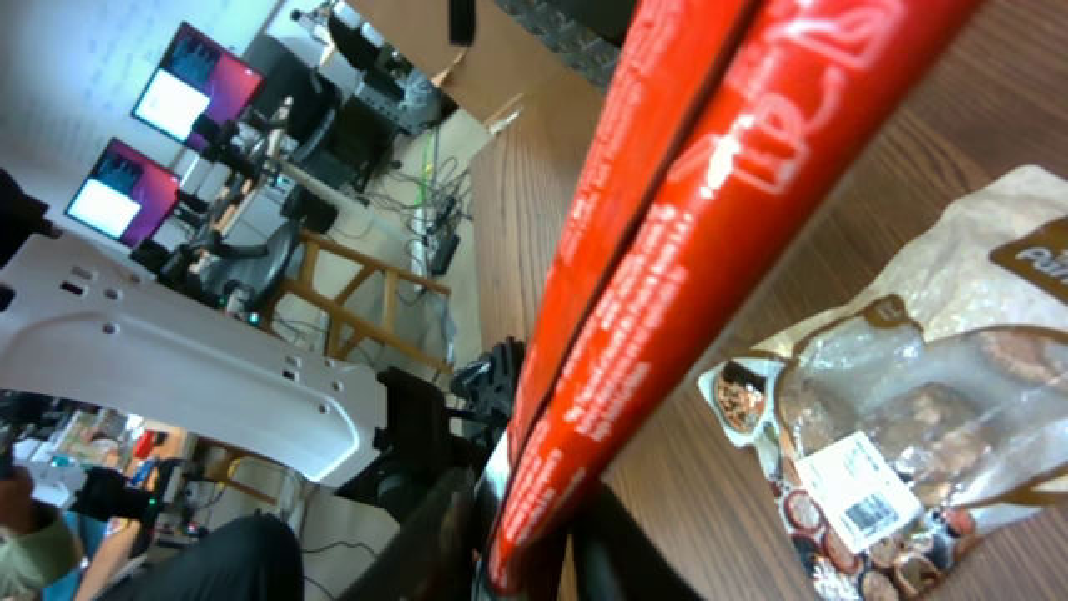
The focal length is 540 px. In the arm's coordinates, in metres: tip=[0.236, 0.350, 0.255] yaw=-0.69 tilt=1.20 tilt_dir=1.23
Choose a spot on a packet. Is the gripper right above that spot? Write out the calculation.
Packet: at (895, 403)
Where the gripper would land: below the image
Offset right in the image ≈ 0.039 m
Offset up in the image ≈ 0.094 m
Image right, in the arm's axes = (cos(yaw), sin(yaw)) = (cos(-0.69), sin(-0.69)) = (0.771, -0.637)
Image up, in the arm's axes = (-sin(yaw), cos(yaw)) = (0.637, 0.771)
Move = offset right × image right + offset up × image up = 0.039 × (0.771, -0.637) + 0.094 × (0.637, 0.771) = (0.090, 0.048) m
New position = tip + move = (0.236, 0.350) + (0.090, 0.048) = (0.326, 0.398) m
Length of the move = √(0.090² + 0.048²) = 0.102 m
Lined up (within 0.02 m)? 0.102 ≥ 0.02, so no
